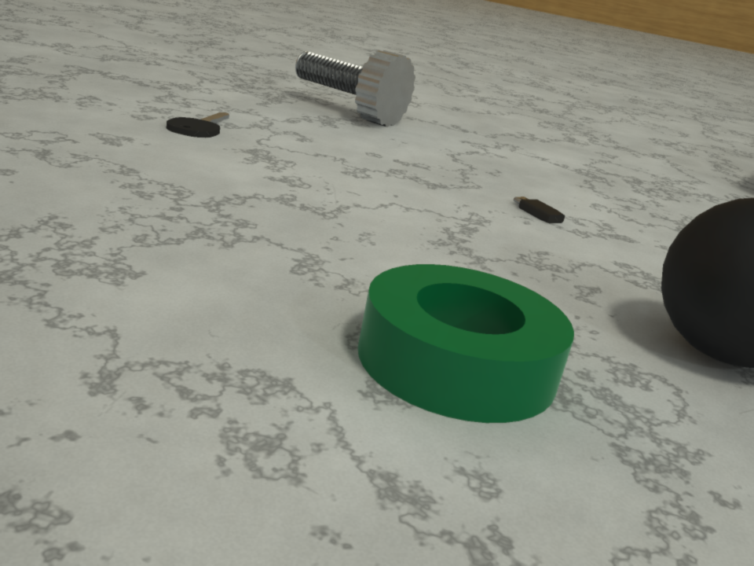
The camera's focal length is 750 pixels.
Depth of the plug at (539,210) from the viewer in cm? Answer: 37.3
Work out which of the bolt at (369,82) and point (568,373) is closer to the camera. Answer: point (568,373)
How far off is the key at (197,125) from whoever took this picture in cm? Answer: 41.2
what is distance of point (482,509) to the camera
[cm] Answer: 16.5
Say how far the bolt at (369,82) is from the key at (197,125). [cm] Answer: 12.7
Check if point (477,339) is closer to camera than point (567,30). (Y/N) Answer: Y
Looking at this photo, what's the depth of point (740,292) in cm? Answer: 22.8
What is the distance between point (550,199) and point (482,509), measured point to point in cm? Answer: 27.6
